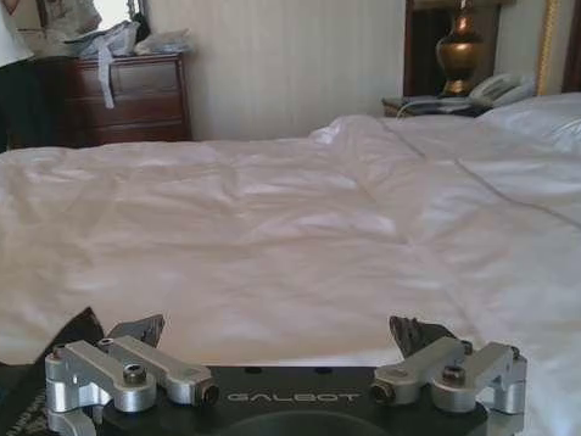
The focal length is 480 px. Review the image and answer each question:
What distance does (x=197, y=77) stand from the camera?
340.9cm

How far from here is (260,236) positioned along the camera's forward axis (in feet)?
2.647

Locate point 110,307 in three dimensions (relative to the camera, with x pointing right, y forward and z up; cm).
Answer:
(-24.0, 61.9, -12.0)

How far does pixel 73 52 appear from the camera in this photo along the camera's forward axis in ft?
9.330

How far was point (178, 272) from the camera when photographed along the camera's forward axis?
0.693 meters

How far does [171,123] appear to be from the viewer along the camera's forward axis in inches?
118.66

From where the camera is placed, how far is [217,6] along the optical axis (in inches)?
128.89

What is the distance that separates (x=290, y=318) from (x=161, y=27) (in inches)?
125.22

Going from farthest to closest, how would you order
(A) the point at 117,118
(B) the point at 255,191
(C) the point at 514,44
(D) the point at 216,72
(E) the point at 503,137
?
1. (D) the point at 216,72
2. (A) the point at 117,118
3. (C) the point at 514,44
4. (E) the point at 503,137
5. (B) the point at 255,191

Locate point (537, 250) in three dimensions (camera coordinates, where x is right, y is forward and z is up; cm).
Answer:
(29.6, 59.4, -3.9)

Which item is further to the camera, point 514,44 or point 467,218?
point 514,44

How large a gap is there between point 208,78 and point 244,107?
0.333m

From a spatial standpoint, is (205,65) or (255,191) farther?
(205,65)

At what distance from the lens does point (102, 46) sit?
2.774m

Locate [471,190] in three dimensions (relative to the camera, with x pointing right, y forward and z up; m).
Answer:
(0.300, 0.816, 0.046)

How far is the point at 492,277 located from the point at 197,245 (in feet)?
1.456

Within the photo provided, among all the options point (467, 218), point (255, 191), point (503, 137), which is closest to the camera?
point (467, 218)

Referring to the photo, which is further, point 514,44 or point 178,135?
point 178,135

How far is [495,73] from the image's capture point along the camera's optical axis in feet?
8.092

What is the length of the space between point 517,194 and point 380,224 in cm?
21.8

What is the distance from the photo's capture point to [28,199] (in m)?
1.070

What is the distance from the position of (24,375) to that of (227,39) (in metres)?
3.330

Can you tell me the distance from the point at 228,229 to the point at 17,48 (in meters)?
2.292
